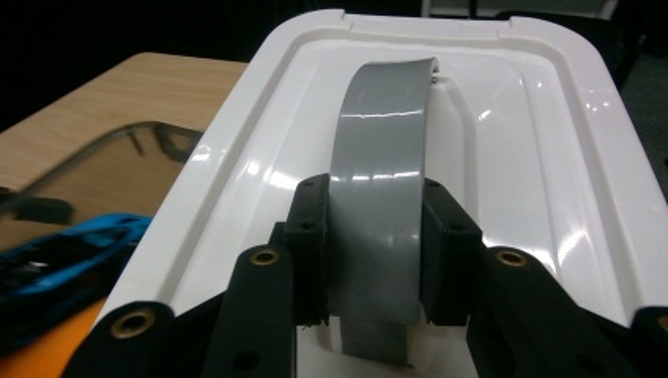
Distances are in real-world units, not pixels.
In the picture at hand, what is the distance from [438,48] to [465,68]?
2.4cm

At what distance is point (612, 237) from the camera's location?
0.326ft

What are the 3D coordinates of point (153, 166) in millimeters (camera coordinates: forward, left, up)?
(415, 219, 27)

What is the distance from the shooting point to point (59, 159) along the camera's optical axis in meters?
0.45

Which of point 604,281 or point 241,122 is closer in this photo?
point 604,281

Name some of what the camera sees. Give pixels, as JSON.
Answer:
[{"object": "white lid", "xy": [504, 158]}]

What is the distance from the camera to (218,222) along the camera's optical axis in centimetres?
11.9

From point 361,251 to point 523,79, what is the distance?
15.0 centimetres

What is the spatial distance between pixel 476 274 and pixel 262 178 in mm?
91

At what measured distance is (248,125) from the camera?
162 millimetres

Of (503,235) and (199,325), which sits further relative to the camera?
(503,235)

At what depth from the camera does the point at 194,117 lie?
0.49 metres

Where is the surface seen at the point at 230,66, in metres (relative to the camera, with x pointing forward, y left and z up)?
(0.602, 0.181, 0.215)

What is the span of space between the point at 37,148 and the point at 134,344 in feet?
1.88

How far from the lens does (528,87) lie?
17.5 cm

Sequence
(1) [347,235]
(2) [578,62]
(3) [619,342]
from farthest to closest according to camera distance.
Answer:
1. (2) [578,62]
2. (1) [347,235]
3. (3) [619,342]

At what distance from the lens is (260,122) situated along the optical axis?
16.8 centimetres

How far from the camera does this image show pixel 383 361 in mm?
90
